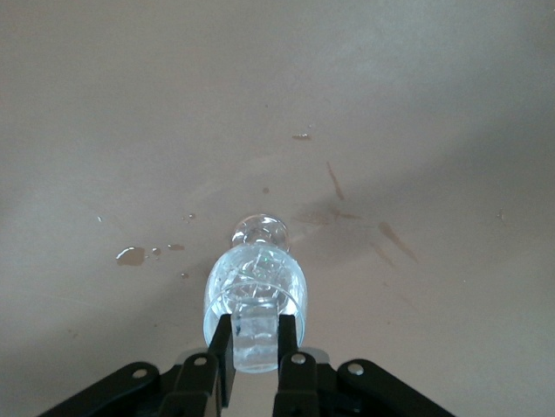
How much distance lies between the spot at 275,324 and the spot at 154,403, point to point?
A: 14 cm
B: 6 cm

B

If I'm looking through this camera, how far away is the spot at 479,326?
A: 77 cm
B: 247 cm
C: 138 cm
D: 43 cm

D

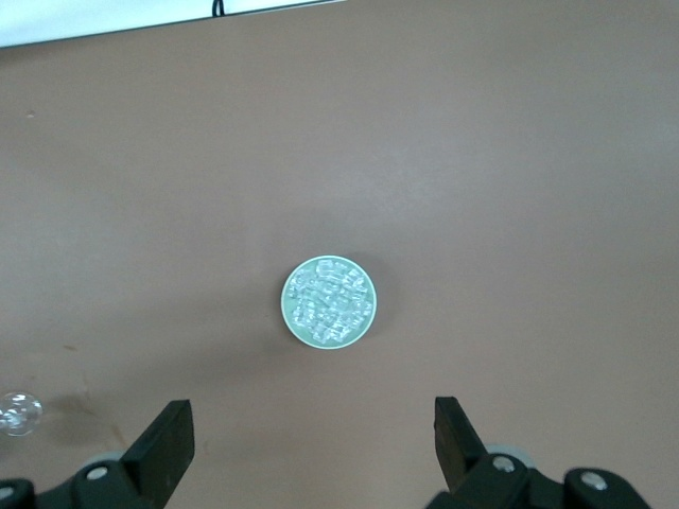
How much distance lies between the spot at 593,284 and the spot at 436,302, point to point?
A: 118 cm
B: 12 cm
C: 25 cm
D: 54 cm

C

If I'm looking through this camera, how far away is the spot at 335,30?
A: 183 cm
B: 105 cm
C: 61 cm

C

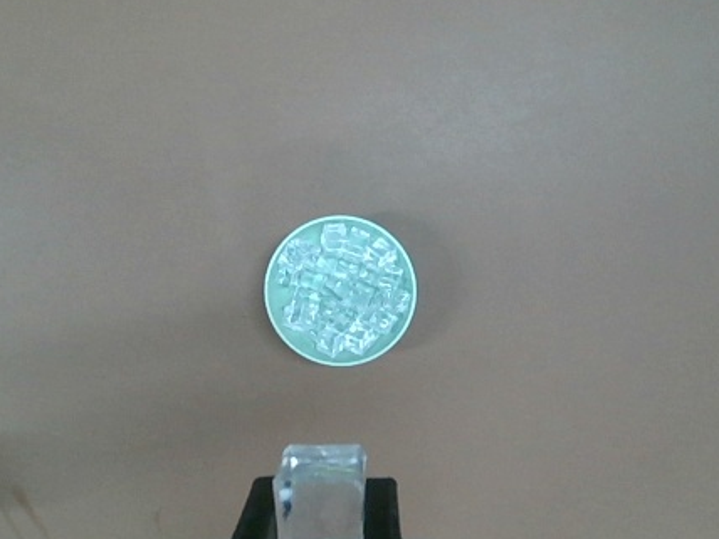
How much distance lies between the spot at 625,299 and the spot at 434,422, point to point?
A: 22 cm
B: 11 cm
C: 3 cm
D: 5 cm

A

If I'm looking through this camera, how far away is the spot at 343,61?
A: 60 cm
B: 107 cm
C: 34 cm

A

